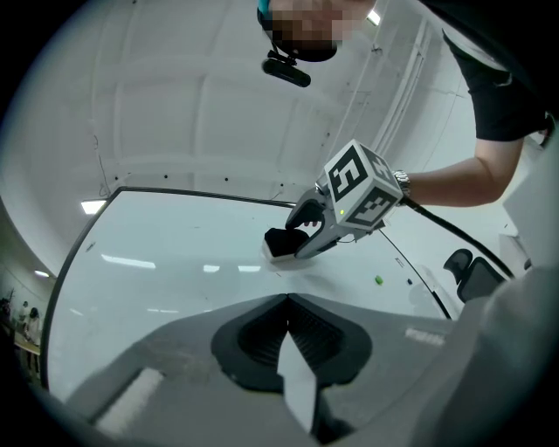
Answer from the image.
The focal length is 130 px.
### How do the eraser at (281,242) and the surface at (244,180) compare, which is closer to the camera?
Comparing the eraser at (281,242) and the surface at (244,180), the smaller distance from the camera belongs to the eraser at (281,242).

### Hey, which is nearer the camera, the surface at (222,129) or the surface at (248,161)?
Comparing how far the surface at (222,129) and the surface at (248,161) are from the camera, the nearer is the surface at (222,129).

### Find the depth of the surface at (210,263). [metres] Roughly is fine.
The estimated depth of the surface at (210,263) from the camera is 0.2 metres.

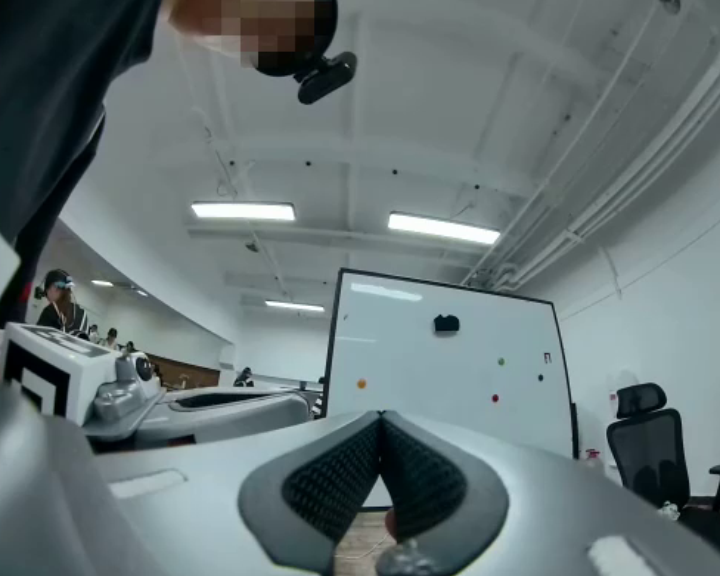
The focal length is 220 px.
### How do the surface at (199,173) and the eraser at (447,324) compare, which is closer to the camera?
Comparing the surface at (199,173) and the eraser at (447,324), the smaller distance from the camera belongs to the eraser at (447,324).

### Hey, which is nearer the camera, the whiteboard at (425,386) or the surface at (456,136)?
Comparing how far the whiteboard at (425,386) and the surface at (456,136) are from the camera, the nearer is the whiteboard at (425,386).

### Find the depth of the surface at (374,124). [metres] Roughly is fine.
The estimated depth of the surface at (374,124) from the camera is 2.1 metres.

